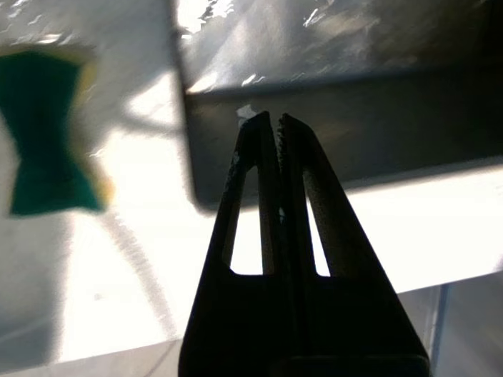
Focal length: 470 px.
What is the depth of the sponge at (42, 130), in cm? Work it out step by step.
Actual size ≈ 10.1 cm
Endpoints: (34, 44), (51, 213)
Apparent size = √((51 - 34)² + (213 - 44)²) = 170 px
Depth = focal length × actual size / apparent size = 470 × 10.1 / 170 = 27.9 cm
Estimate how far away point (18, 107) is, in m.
0.26
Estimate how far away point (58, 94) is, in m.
0.26
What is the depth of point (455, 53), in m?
0.54
